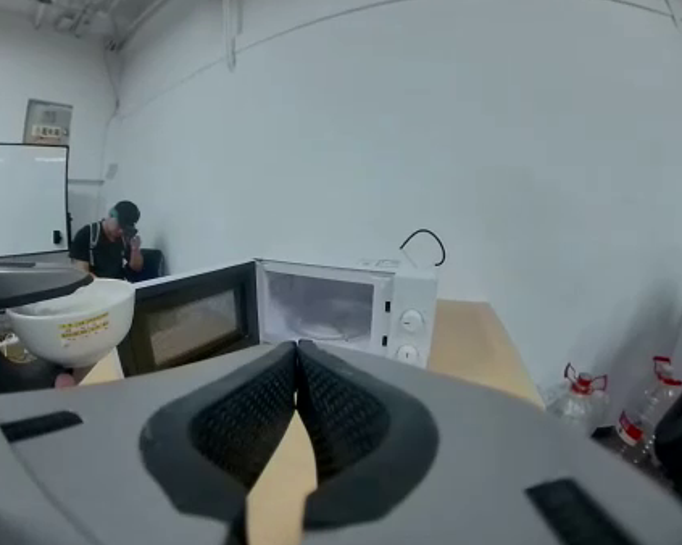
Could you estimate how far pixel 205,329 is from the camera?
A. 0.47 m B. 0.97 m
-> A
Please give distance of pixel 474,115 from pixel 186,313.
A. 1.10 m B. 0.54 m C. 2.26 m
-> A
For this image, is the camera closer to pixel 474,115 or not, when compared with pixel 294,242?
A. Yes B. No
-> A
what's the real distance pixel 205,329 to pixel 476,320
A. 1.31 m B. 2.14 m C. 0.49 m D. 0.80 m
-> D
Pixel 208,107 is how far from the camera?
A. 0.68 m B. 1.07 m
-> B
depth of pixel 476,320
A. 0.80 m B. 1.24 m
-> A
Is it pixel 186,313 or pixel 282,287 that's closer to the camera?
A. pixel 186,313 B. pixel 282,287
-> A
